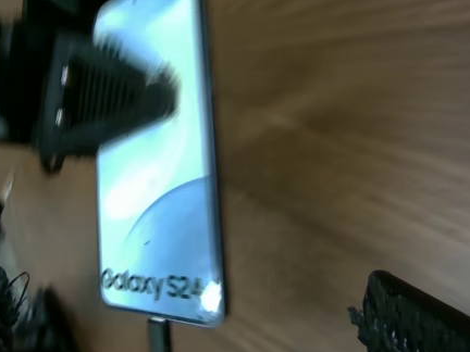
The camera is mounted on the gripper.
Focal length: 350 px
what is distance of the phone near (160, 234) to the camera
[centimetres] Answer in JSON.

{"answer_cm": 15}

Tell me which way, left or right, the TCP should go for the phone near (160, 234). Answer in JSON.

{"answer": "left"}

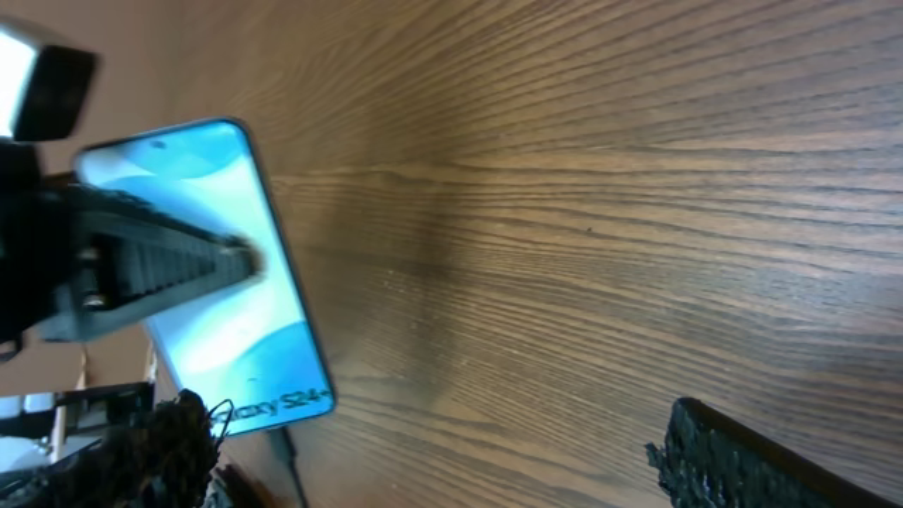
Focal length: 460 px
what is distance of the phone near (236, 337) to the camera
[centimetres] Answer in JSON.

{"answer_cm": 22}

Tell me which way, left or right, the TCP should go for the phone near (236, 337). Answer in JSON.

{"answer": "left"}

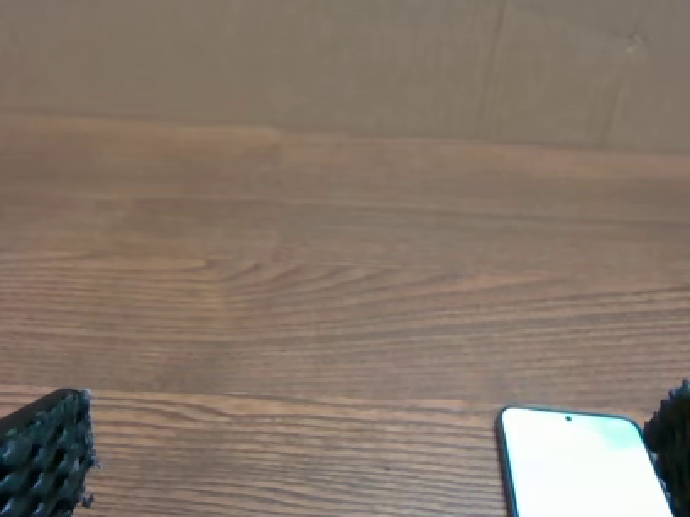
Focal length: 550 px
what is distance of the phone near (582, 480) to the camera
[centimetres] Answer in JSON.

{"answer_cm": 26}

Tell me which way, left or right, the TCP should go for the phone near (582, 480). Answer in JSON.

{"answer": "right"}

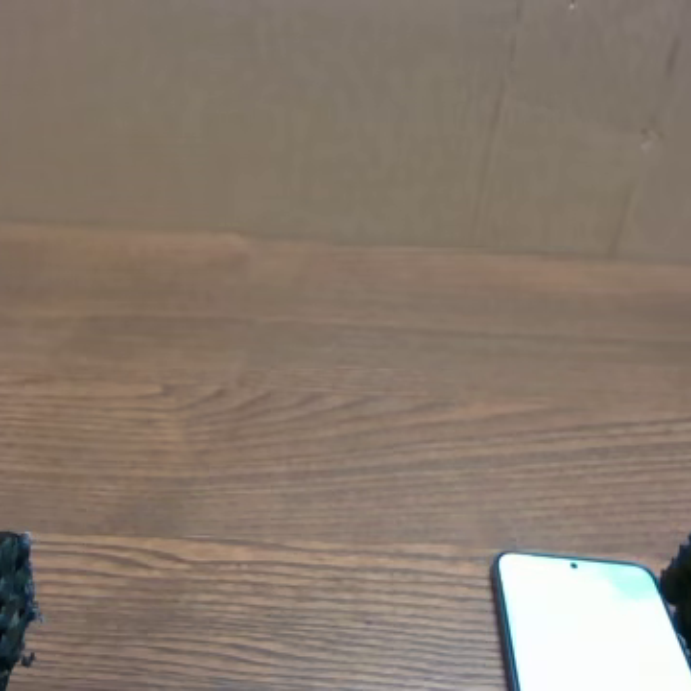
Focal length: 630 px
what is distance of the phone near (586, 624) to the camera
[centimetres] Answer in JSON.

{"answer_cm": 27}

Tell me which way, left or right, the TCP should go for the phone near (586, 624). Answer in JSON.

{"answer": "right"}

